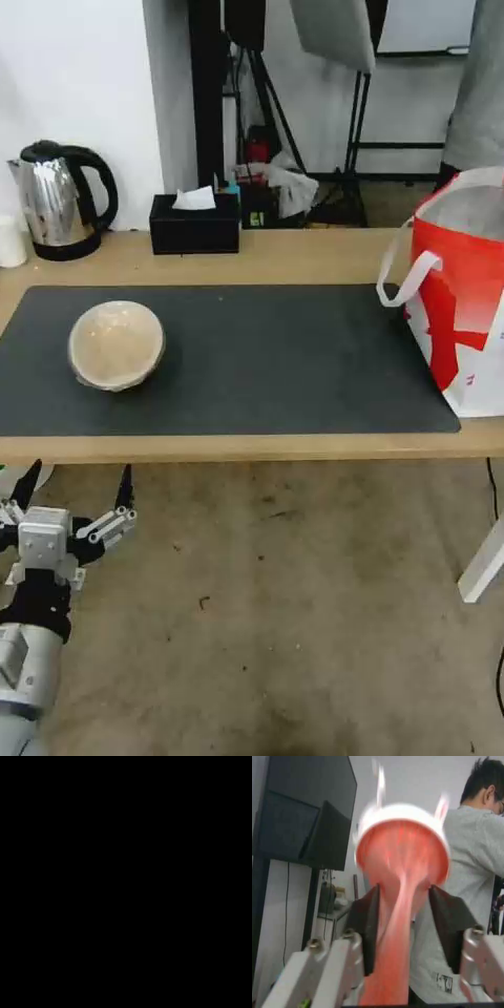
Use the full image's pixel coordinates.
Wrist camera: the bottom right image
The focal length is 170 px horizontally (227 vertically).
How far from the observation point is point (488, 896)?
0.683 metres

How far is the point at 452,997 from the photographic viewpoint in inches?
24.94

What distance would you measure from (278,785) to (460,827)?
0.671 meters

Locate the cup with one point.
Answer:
(401, 857)

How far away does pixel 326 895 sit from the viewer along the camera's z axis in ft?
5.462

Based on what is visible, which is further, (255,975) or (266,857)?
(255,975)

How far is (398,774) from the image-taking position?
2470mm

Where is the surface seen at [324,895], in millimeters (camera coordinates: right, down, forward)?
(-494, 100, 1653)

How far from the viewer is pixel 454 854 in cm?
67.6

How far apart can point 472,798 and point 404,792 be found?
1.850 metres

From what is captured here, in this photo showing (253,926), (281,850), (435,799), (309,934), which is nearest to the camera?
(281,850)

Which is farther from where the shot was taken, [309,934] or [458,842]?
[309,934]

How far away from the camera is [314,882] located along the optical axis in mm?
1225

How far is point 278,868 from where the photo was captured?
35.87 inches

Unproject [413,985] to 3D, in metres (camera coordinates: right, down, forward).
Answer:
(0.160, 0.343, 0.740)

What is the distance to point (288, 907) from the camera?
1.022 metres

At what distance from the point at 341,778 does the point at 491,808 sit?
84.2cm

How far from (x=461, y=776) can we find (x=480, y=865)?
218.5 cm
